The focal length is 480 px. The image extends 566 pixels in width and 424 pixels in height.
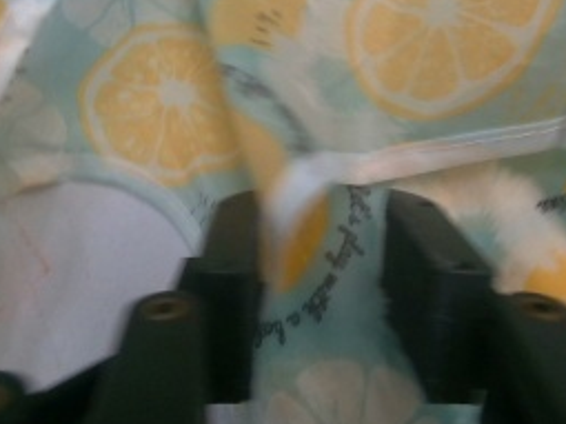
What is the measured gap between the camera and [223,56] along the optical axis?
12.4cm

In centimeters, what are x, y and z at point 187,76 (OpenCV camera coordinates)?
(-2.6, -3.7, 13.0)

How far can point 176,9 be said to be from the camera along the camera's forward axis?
0.463 ft

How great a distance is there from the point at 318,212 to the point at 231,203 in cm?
1.8

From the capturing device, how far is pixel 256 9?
0.421 feet

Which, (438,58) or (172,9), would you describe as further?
(172,9)

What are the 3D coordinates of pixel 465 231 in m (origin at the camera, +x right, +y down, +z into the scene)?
(0.037, 0.004, 0.099)

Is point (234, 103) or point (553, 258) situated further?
point (234, 103)

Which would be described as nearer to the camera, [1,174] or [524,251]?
[524,251]

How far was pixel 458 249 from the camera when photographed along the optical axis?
79 mm

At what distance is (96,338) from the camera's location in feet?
0.378

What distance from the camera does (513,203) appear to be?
10.1 centimetres

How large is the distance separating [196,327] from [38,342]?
7.0 cm

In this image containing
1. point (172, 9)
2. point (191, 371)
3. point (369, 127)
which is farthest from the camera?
point (172, 9)

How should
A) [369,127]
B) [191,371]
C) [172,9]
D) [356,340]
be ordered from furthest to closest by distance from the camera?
[172,9] > [369,127] > [356,340] > [191,371]

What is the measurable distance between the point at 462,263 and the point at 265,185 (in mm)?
46

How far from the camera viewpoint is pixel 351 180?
104mm

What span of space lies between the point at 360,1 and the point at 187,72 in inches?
1.98

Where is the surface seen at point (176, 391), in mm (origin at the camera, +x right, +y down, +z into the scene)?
(-13, 21, 57)

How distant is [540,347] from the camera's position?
0.208 feet

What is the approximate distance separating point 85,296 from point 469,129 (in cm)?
10.0

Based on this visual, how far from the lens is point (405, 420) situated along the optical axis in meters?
0.087

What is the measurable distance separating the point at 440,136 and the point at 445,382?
0.056 meters
